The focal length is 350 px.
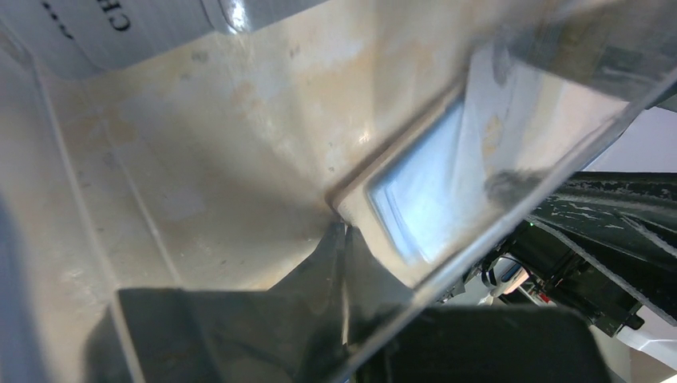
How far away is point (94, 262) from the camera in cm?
8.3

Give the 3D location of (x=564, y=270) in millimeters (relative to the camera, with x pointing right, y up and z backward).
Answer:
(249, -90, -388)

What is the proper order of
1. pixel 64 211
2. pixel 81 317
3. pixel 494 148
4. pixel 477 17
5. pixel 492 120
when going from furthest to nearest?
pixel 494 148 → pixel 492 120 → pixel 477 17 → pixel 81 317 → pixel 64 211

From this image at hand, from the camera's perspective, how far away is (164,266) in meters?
0.10

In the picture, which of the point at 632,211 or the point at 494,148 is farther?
the point at 494,148

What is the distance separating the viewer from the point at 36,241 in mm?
70

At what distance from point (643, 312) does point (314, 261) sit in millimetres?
388

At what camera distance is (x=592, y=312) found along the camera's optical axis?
0.36 meters

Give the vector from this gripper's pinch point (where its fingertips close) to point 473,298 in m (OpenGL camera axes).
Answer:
(0.176, -0.125, -0.316)

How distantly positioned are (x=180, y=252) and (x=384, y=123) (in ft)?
0.26

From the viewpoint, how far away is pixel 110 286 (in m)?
0.09

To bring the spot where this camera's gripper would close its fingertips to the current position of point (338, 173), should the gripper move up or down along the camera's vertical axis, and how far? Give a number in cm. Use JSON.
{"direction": "up", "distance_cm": 2.6}

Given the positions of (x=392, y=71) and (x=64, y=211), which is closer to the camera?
(x=64, y=211)

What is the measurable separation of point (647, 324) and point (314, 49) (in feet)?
1.36

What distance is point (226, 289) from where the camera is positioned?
4.96 inches

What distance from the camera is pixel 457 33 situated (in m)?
0.12

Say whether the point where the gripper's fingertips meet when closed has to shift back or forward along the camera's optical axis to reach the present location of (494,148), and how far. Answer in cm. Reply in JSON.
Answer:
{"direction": "forward", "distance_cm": 4.6}

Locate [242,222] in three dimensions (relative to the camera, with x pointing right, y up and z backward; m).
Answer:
(-0.032, -0.010, -0.108)

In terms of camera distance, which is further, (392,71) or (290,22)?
(392,71)

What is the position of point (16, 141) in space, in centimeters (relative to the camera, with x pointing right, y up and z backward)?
(-5.6, 0.9, -5.8)

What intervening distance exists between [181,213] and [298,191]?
0.126 ft

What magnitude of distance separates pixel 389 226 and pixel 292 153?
8.4 centimetres

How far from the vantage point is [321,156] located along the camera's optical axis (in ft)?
0.37

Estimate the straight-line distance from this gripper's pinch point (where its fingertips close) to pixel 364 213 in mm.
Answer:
13

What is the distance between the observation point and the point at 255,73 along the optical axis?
79 millimetres

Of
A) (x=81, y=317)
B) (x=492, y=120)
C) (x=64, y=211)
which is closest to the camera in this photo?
(x=64, y=211)
